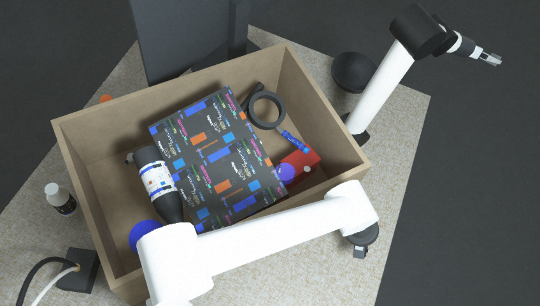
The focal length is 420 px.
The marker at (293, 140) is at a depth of 110 cm.
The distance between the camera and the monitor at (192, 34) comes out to 103 cm.
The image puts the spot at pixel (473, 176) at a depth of 195 cm.
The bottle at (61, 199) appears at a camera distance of 96 cm.
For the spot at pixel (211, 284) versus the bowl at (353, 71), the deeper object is the bowl at (353, 71).
